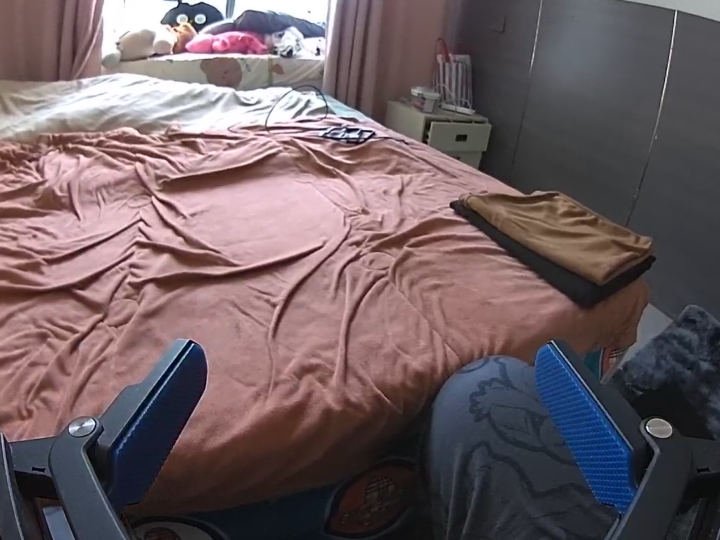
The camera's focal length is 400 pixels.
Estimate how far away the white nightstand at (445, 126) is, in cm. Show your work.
Physical size ~ 55.0 cm
Edges: (391, 101), (487, 146)
Size in pixels = sqrt((487 - 391)**2 + (146 - 101)**2) = 106 px
Depth = focal length * physical size / size in pixels = 400 * 55.0 / 106 = 207.5 cm
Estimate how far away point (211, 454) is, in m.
0.28
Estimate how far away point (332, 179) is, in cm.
90.9
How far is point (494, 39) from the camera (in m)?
1.88
